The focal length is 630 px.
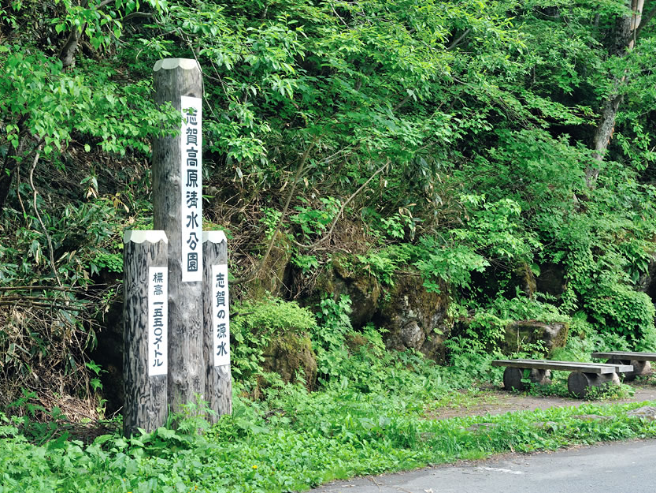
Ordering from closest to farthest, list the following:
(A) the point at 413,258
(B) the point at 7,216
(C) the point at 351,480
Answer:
(C) the point at 351,480
(B) the point at 7,216
(A) the point at 413,258

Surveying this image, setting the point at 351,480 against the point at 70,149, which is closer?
the point at 351,480

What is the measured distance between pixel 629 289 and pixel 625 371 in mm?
5784

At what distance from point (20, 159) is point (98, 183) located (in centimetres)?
252

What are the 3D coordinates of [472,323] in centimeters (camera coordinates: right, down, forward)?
(286, 152, 1238)

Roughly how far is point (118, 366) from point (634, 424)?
20.8 ft

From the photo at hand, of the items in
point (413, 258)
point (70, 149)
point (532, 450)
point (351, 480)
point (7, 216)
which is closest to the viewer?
point (351, 480)

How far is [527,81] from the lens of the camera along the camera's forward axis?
1605 centimetres

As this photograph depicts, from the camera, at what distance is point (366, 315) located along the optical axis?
429 inches

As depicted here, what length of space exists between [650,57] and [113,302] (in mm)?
13587

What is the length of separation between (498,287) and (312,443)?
27.7 ft

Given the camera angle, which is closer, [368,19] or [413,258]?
[368,19]

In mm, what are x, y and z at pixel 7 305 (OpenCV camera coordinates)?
(-3693, 681, 7288)

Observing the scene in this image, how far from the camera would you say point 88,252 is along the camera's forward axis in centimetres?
816

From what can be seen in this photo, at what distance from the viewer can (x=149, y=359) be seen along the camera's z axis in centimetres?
611

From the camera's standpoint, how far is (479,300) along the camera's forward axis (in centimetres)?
1351

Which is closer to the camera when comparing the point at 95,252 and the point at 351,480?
the point at 351,480

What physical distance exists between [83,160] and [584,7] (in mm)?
13200

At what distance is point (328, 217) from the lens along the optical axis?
9.88 m

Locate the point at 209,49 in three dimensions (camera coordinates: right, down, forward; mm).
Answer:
(-1406, -2344, 7484)

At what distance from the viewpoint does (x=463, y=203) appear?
12530 millimetres

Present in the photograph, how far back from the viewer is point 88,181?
28.1 feet

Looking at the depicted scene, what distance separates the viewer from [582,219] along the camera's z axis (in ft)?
44.6
